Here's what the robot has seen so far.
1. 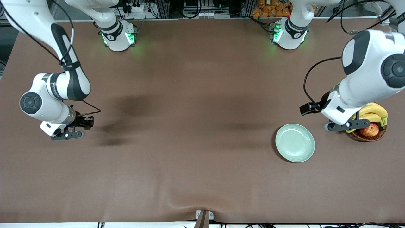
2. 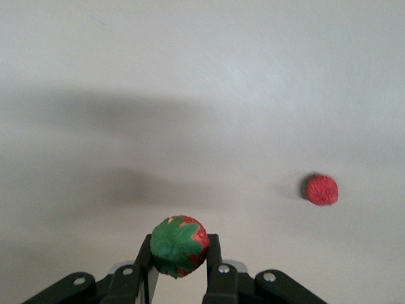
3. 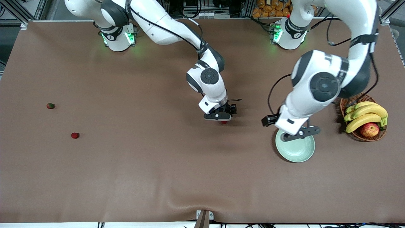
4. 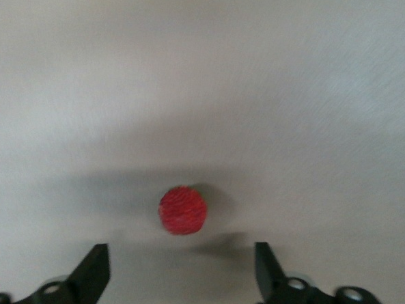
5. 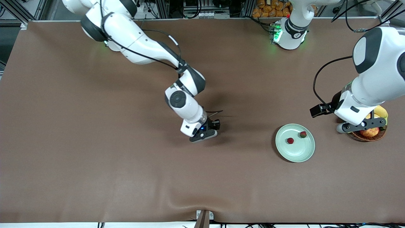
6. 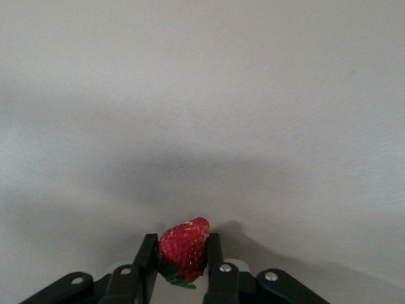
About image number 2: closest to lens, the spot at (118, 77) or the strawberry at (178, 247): The strawberry at (178, 247)
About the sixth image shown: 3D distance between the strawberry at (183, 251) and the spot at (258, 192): 6.2 cm
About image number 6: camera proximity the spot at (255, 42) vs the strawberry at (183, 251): The strawberry at (183, 251)
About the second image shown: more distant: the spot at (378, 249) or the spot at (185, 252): The spot at (378, 249)
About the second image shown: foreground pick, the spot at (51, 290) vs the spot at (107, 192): The spot at (51, 290)
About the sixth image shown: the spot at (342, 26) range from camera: 16.2 cm
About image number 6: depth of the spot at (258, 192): 17.2 cm
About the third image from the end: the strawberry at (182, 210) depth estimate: 16.3 cm
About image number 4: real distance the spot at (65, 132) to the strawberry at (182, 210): 11.6 cm
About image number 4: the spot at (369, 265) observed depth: 16.4 cm
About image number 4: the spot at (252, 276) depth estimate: 18.1 cm
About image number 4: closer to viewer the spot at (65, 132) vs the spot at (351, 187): The spot at (351, 187)
